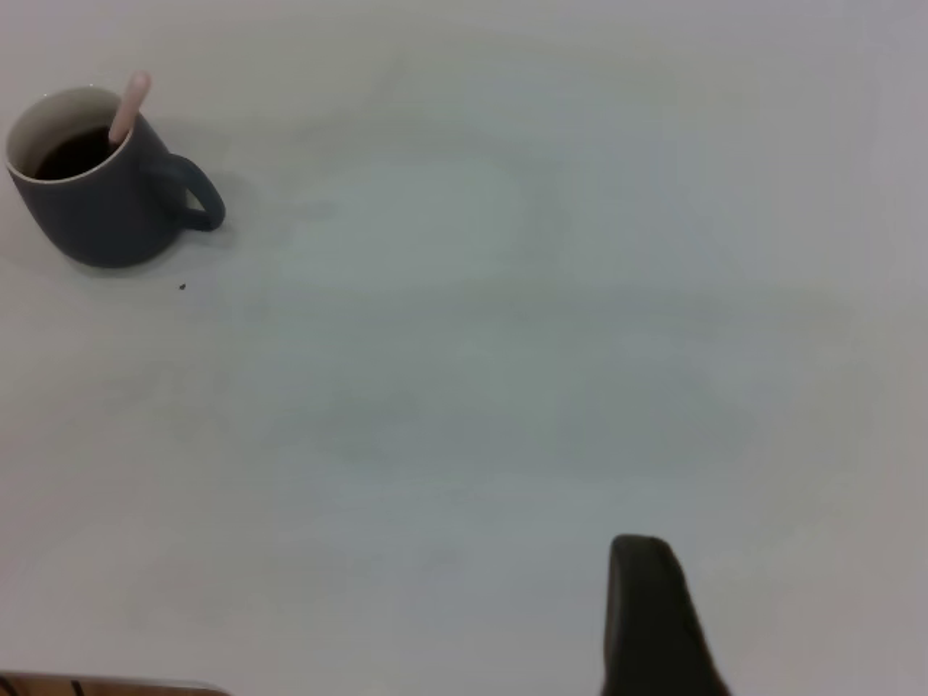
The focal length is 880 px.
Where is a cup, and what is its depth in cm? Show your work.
Location: (99, 210)
Edge pixels: (51, 239), (156, 135)
Apparent span = √((156 − 51)² + (239 − 135)²) = 148 px
True span ≈ 9.6 cm
Depth = focal length × true span ÷ apparent span = 880 × 9.6 ÷ 148 = 57.1 cm
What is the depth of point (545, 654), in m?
0.46
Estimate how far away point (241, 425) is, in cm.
53.1
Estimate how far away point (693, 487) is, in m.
0.50
